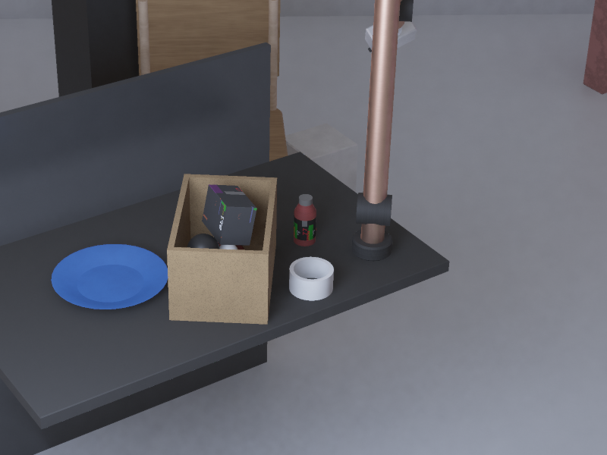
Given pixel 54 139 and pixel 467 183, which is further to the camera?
pixel 467 183

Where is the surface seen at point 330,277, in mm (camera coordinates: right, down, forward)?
(56, 103, 2918)

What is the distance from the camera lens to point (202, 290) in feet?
9.22

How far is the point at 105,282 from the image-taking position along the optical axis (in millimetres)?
2956

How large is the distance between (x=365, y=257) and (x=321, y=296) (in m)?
0.18

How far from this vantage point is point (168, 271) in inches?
109.88

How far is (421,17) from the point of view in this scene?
6036mm

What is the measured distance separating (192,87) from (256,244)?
19.55 inches

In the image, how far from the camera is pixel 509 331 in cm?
412.6

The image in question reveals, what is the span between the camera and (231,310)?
283.5 cm

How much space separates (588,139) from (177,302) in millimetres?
2695

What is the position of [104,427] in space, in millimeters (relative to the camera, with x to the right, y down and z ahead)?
(-528, 530, 3723)

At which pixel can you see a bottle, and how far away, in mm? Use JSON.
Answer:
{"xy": [305, 221], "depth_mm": 3065}

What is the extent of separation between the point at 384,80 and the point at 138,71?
1493mm

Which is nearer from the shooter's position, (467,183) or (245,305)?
(245,305)

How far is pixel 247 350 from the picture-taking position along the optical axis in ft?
12.83

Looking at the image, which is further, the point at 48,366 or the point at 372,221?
the point at 372,221

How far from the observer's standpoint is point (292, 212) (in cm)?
321.7
